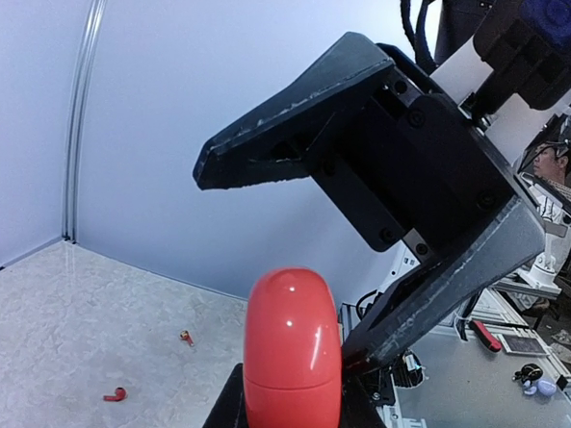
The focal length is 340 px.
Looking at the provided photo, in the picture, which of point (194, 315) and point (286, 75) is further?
point (286, 75)

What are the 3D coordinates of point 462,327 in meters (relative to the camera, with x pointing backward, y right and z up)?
(-0.708, 0.422, -0.273)

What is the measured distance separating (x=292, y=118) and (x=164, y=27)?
0.742 metres

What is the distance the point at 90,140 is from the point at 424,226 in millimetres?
840

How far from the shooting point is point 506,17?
75 mm

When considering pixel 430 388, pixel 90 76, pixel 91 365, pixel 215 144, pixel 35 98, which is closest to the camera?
pixel 215 144

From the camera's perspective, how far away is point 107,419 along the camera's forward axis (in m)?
0.329

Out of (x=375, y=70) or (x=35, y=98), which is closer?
(x=375, y=70)

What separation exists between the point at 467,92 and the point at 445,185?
39 millimetres

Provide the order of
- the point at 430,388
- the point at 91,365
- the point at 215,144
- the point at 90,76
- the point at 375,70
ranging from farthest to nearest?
the point at 90,76 > the point at 430,388 > the point at 91,365 > the point at 375,70 > the point at 215,144

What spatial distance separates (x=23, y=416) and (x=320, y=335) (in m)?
0.451

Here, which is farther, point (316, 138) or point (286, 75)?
point (286, 75)

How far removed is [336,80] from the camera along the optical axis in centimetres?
9.9

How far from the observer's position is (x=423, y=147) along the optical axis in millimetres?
120

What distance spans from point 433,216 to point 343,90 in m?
0.066

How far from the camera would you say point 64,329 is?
45.5 cm

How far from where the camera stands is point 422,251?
140 millimetres

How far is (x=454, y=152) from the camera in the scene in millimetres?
113

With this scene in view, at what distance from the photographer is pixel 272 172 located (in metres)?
0.121

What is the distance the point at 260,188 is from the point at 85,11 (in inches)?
24.45

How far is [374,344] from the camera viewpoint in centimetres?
7.2

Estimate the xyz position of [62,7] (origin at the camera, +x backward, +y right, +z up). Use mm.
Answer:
(-542, -498, 457)

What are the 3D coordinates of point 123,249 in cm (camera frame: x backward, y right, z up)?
(-80.2, -41.4, -9.2)
